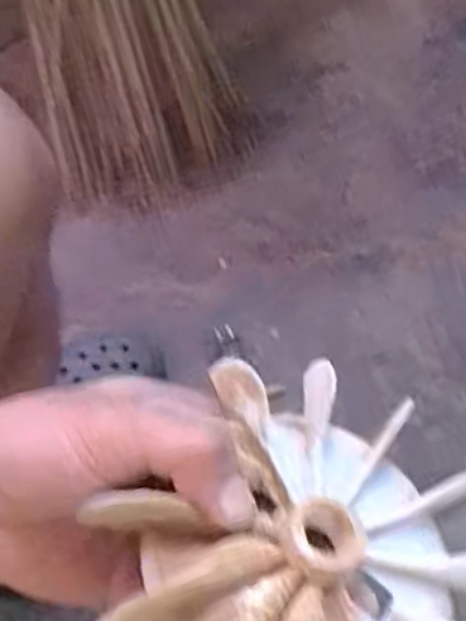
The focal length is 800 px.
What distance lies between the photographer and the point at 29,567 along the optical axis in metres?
0.281

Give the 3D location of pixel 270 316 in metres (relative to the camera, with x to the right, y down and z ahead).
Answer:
(0.040, 0.006, 0.826)

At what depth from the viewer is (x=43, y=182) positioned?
39.0 centimetres

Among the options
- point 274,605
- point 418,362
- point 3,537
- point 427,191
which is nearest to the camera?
point 274,605

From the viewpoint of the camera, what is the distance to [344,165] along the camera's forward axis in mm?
890

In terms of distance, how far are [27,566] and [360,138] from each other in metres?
0.738

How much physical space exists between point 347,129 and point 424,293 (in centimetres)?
22.6

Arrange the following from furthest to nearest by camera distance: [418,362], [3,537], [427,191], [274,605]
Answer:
[427,191]
[418,362]
[3,537]
[274,605]

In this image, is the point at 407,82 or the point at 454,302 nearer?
the point at 454,302

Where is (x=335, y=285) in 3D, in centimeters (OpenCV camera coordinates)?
(10.7, -2.6, 83.0)

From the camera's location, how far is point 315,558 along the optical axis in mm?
250

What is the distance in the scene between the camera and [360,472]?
0.962ft

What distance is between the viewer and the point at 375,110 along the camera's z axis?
95.2 cm

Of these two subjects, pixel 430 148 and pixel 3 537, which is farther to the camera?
pixel 430 148

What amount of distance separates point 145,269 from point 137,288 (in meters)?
0.023

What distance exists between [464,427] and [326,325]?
172mm

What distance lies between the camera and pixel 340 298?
825 mm

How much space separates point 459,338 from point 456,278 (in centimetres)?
7.1

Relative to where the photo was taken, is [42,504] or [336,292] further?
[336,292]

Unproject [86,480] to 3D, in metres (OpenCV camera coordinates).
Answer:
(-0.046, 0.054, 0.251)

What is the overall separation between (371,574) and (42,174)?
0.241 m

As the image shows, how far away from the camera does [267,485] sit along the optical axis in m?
0.275

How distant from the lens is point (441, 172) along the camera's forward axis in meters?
0.913
